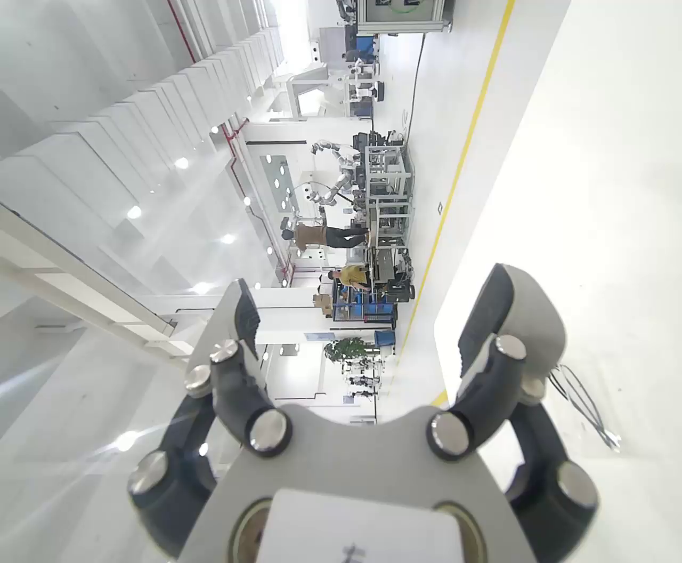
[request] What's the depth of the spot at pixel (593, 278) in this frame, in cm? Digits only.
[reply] 26.4
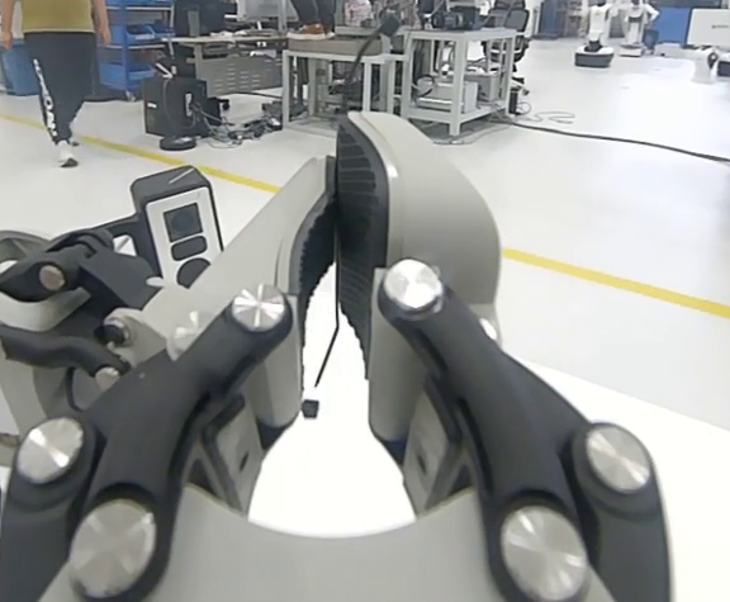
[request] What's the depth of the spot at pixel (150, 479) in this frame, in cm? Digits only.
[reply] 7.1
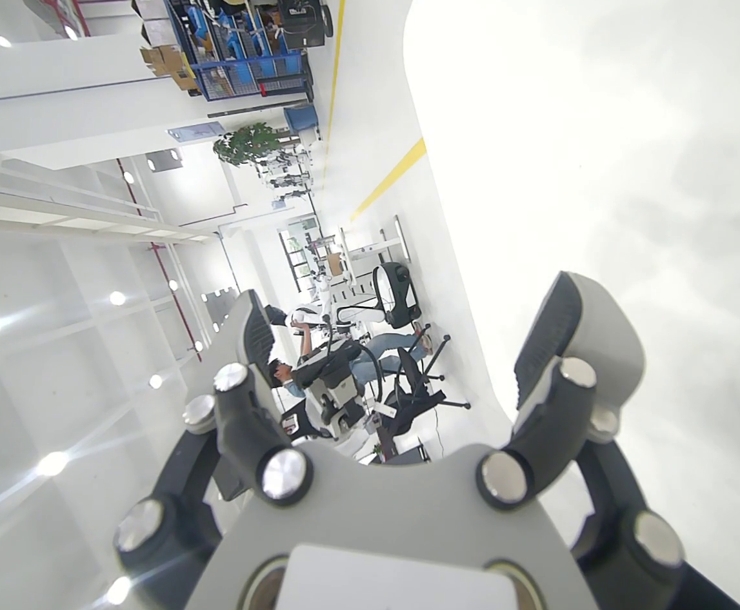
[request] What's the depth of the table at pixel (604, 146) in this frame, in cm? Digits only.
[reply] 16.5
